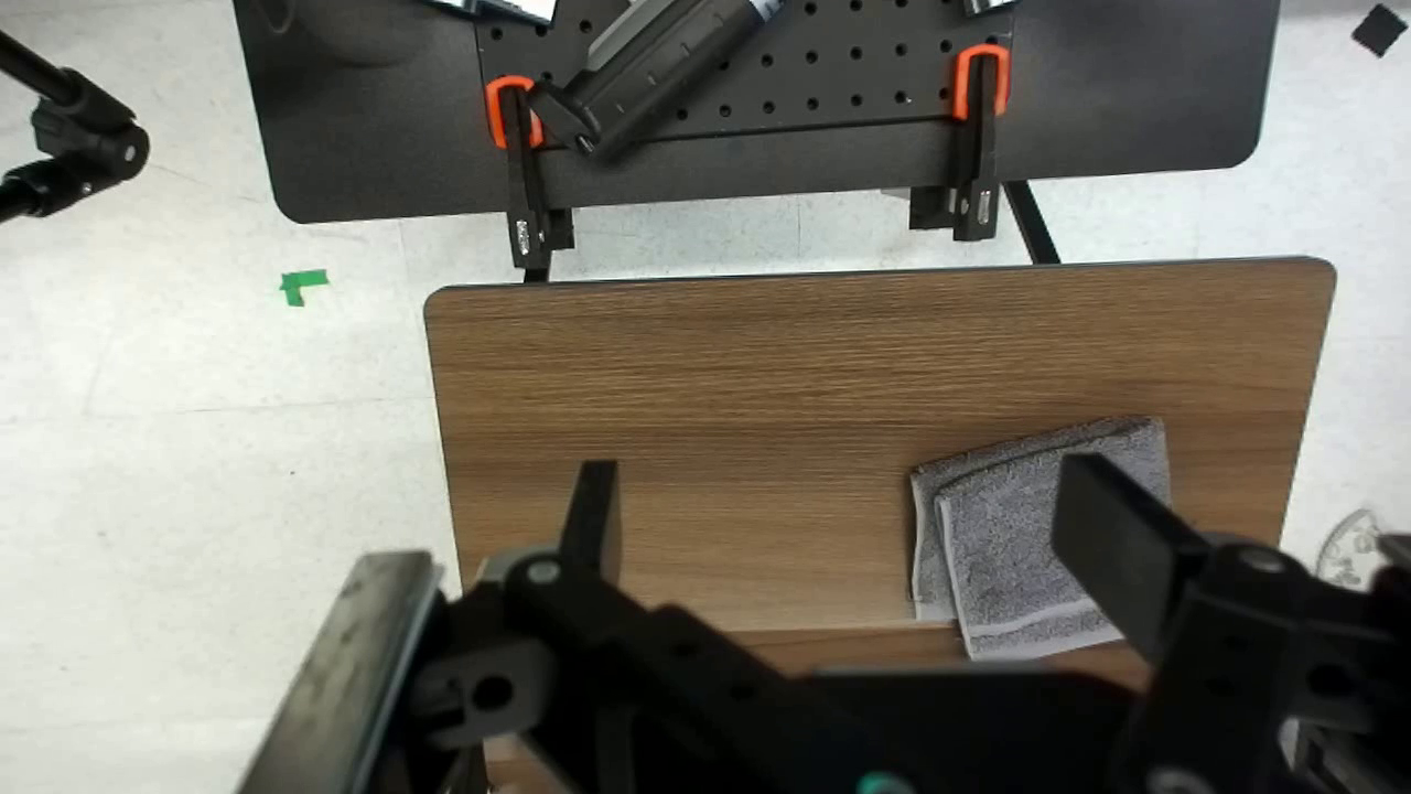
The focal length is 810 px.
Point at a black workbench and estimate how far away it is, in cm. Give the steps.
Location: (375, 145)
Opposite edges: (262, 139), (1258, 139)
Apparent size = 1258 - 262 = 996 px
Physical size ~ 58.2 cm
Distance = focal length * physical size / apparent size = 810 * 58.2 / 996 = 47.3 cm
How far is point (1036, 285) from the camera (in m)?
0.567
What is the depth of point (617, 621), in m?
0.097
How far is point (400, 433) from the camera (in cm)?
126.6
